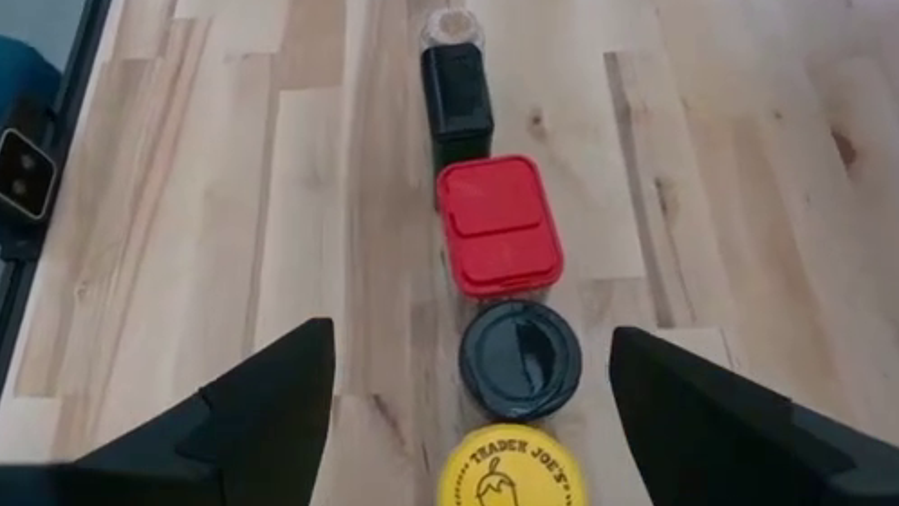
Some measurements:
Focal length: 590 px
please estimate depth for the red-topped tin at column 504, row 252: ~25.2 cm.
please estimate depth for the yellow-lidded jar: ~18.7 cm.
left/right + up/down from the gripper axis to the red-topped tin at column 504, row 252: Right by 2.5 cm, down by 3.5 cm.
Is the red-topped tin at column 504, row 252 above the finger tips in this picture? Yes.
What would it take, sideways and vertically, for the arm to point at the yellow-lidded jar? Right by 1.9 cm, down by 8.5 cm.
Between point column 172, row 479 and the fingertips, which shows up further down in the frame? Point column 172, row 479.
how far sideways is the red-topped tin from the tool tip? Right by 2.5 cm.
